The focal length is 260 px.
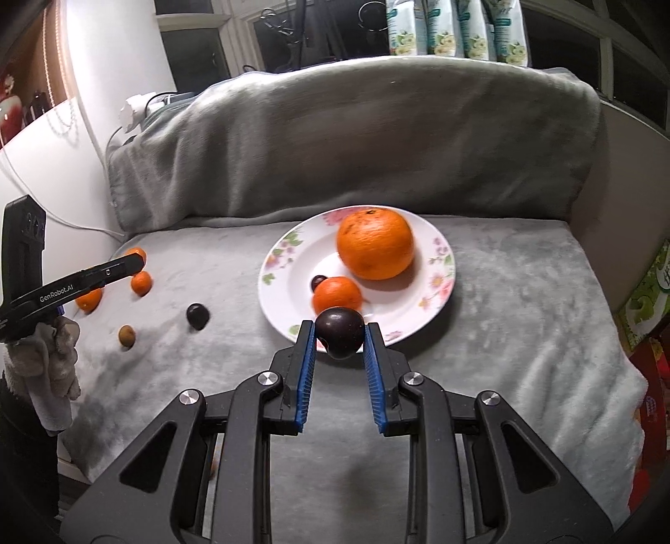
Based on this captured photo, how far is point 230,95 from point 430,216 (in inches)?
11.68

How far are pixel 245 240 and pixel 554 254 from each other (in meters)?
0.393

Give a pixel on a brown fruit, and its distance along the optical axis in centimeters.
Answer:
[127,335], 23.4 centimeters

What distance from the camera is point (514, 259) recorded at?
0.226m

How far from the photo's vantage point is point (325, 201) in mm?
340

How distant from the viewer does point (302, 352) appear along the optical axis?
9.4cm

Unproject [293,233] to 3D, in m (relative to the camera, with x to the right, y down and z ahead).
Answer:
(-0.047, -0.034, 0.279)

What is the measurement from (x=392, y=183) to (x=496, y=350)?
0.219 meters

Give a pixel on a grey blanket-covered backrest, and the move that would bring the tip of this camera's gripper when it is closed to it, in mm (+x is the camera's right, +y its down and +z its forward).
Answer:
(356, 138), offset (21, -176, 134)

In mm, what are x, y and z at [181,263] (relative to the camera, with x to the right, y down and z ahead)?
(-232, -2, 338)

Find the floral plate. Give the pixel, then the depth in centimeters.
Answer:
(289, 268), 25.7 centimeters

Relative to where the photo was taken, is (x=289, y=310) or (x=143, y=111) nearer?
(x=289, y=310)

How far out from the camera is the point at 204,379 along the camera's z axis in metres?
0.197

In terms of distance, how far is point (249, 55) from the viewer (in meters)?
0.758

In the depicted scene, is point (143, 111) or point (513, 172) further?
point (143, 111)

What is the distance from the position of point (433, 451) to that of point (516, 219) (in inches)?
12.46

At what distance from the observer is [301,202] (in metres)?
0.346

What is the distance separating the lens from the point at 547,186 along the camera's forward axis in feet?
0.750

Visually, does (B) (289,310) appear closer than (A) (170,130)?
Yes

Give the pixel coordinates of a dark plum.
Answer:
(339,337)

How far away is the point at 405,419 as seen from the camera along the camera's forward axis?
0.064 meters

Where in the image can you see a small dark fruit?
[317,281]
